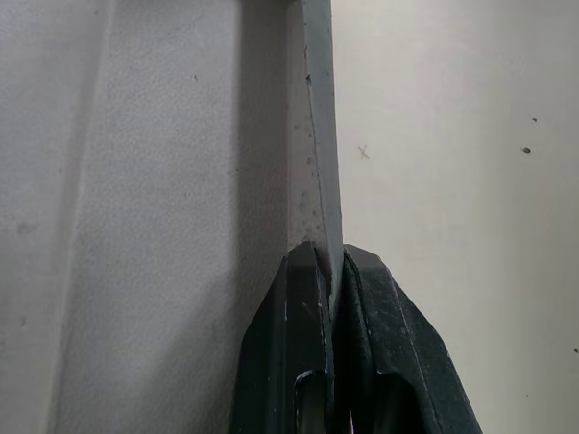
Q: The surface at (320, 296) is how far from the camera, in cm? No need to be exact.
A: 7 cm
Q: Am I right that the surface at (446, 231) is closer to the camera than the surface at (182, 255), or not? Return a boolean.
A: False
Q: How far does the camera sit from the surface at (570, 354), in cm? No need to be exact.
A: 13 cm
